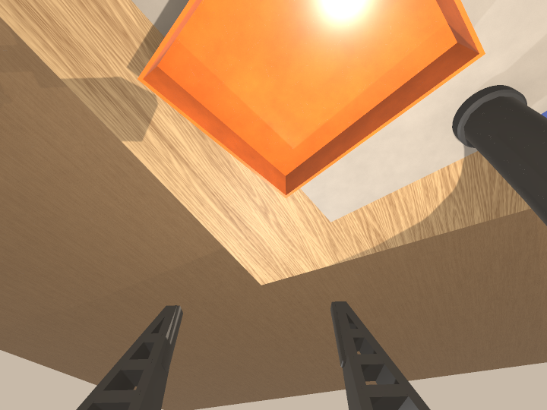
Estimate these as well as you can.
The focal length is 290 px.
Projected onto the approach axis, the distance from the fingertips to the bin at (305, 74) comes to 0.346 m.
Only counting the approach direction, pixel (457, 11) is forward of the fingertip plane by 0.289 m.
The along-axis distance from the fingertips to pixel (188, 187) works out to 0.367 m.
Relative to the jaws, the side-to-side position of the bin at (305, 74) is 0.055 m right.
For the fingers to line up with pixel (216, 118), the hand should shift 0.074 m left.
Depth-wise, along the approach, pixel (216, 118) lies in front of the fingers by 0.348 m.
